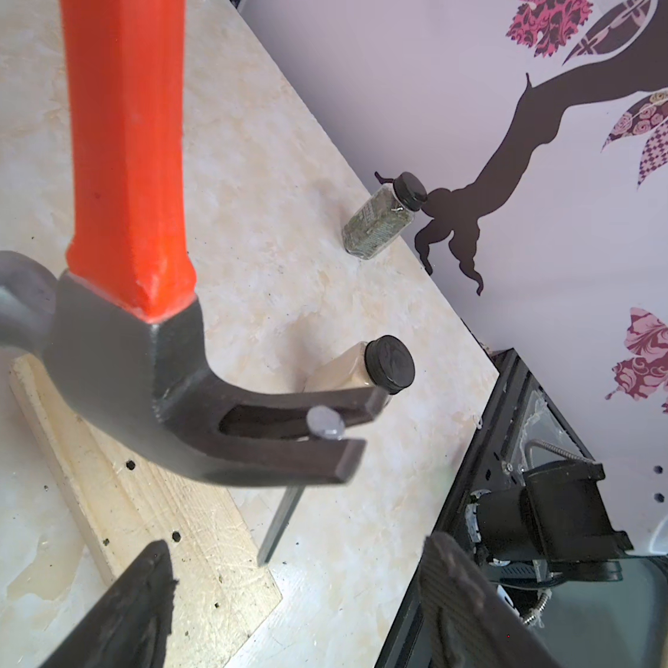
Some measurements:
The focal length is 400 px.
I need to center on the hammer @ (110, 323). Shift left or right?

left

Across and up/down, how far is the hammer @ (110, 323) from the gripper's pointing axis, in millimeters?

left by 36 millimeters, up by 55 millimeters

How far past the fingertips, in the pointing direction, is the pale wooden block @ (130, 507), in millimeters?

~100 millimeters

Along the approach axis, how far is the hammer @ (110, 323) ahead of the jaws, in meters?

~0.009 meters

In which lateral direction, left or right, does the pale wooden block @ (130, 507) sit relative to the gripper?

left

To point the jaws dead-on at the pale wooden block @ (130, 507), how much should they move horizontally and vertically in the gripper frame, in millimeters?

left by 94 millimeters, down by 96 millimeters

